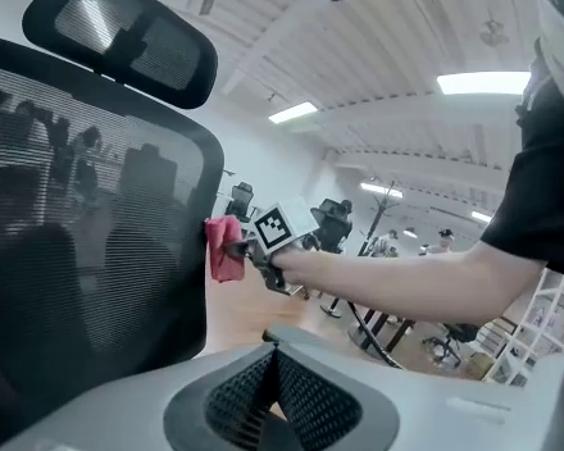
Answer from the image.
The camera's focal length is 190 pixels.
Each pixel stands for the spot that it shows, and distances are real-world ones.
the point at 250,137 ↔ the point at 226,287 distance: 9.9 ft
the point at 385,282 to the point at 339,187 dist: 15.7 ft
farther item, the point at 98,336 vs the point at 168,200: The point at 168,200
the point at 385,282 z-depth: 0.8 ft
